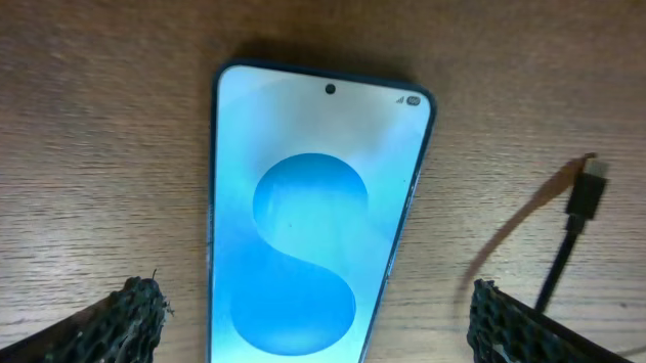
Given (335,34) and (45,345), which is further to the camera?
(335,34)

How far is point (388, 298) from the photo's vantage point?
0.526 ft

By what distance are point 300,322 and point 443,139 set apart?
0.326 feet

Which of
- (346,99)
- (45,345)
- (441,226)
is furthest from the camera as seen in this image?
(441,226)

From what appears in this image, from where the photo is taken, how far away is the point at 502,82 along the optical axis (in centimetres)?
12.3

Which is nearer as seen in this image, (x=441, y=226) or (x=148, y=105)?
(x=148, y=105)

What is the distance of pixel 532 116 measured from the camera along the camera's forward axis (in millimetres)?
130

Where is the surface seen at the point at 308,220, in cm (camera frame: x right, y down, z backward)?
(-0.5, 1.5, -12.6)

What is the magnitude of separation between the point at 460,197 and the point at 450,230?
1.6 cm

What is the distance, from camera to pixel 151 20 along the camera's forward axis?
0.345 ft

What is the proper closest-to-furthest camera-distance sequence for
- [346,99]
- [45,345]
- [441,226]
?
1. [45,345]
2. [346,99]
3. [441,226]

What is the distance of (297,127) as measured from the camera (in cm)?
11.1

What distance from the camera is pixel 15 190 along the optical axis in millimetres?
123

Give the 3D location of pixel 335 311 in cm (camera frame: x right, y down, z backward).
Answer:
(0.5, 5.7, -14.7)

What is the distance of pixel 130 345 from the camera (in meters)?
0.081

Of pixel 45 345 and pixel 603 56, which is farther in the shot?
pixel 603 56

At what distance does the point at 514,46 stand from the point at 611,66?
4.2 centimetres

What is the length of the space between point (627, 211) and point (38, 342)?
0.216 metres

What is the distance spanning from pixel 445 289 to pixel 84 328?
14.6cm

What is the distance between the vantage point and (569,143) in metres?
0.136

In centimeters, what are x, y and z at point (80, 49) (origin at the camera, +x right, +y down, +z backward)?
(-7.8, -4.3, -10.6)

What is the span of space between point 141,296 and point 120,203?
5.8 cm

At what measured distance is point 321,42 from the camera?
0.368 ft
